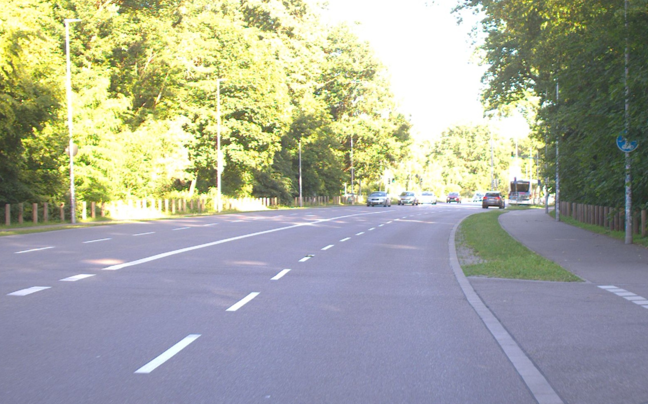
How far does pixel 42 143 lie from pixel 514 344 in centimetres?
4517

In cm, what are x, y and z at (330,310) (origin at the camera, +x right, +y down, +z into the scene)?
(8, 134, 1764)

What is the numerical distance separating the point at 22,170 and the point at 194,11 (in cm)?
2238

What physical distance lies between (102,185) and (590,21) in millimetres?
29575

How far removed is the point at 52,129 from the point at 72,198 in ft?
21.9

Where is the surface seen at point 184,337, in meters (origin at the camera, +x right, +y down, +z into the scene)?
(-1.39, 1.35, 14.23)

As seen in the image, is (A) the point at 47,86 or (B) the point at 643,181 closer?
(B) the point at 643,181

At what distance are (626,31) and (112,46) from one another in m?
43.9

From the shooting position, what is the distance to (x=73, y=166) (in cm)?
6115

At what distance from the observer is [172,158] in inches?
3093

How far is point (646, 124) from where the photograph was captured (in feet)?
116

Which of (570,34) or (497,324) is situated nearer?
(497,324)

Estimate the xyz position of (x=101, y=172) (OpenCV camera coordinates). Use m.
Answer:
(-10.59, -1.42, 67.72)

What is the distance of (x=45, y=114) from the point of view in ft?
153

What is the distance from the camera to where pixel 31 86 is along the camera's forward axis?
46.2 m

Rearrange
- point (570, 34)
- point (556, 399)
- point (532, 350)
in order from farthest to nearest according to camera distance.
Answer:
point (570, 34), point (532, 350), point (556, 399)

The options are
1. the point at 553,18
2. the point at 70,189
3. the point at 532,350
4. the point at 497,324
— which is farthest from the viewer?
the point at 70,189

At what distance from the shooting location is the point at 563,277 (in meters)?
23.8

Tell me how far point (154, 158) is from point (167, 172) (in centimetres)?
110

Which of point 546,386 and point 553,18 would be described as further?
point 553,18

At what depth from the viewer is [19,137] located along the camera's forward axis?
47776mm

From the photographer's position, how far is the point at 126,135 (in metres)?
70.6

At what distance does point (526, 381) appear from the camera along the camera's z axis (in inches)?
450
